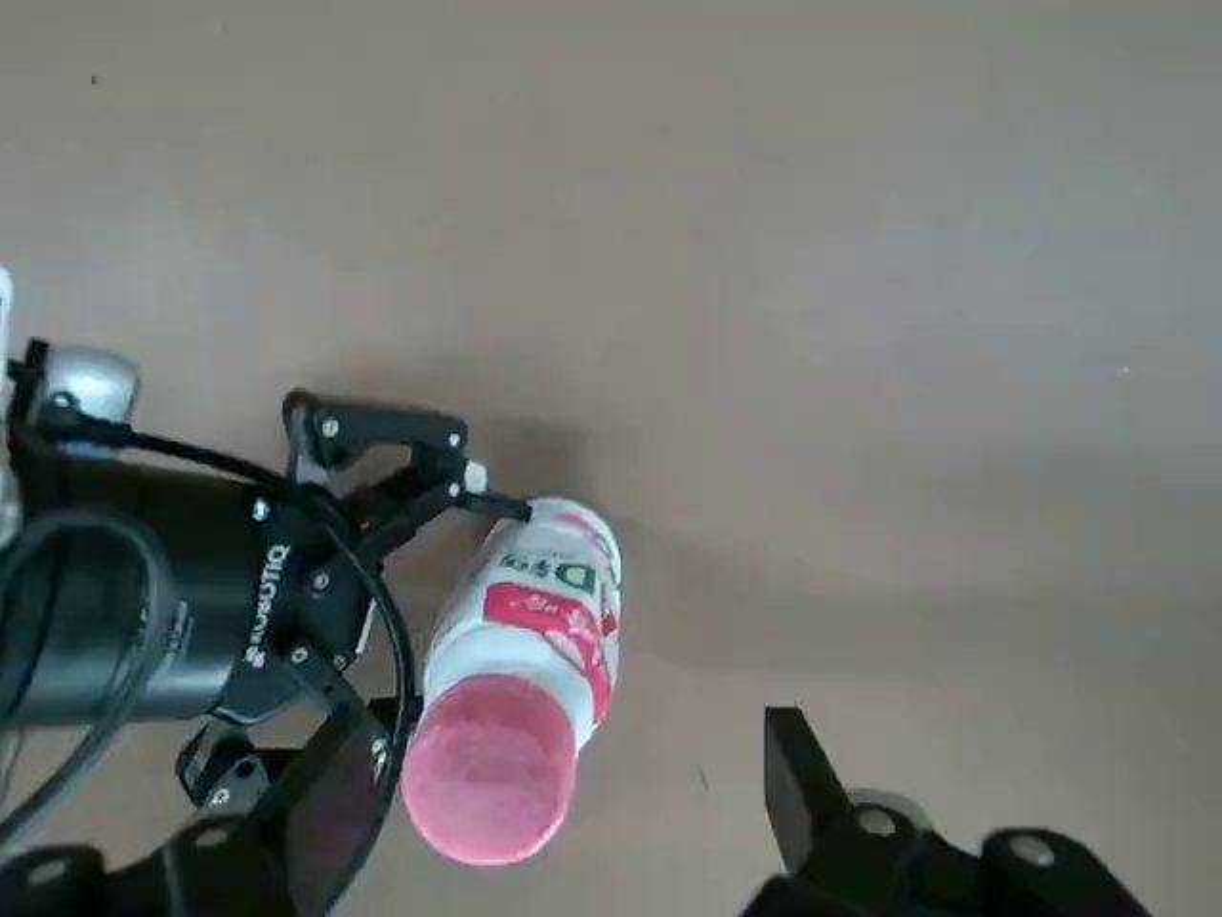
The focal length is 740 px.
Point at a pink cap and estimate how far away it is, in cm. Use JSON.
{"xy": [491, 765], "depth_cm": 17.3}
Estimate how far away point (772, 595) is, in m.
0.367
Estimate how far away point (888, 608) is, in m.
0.367
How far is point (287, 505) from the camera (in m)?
0.224
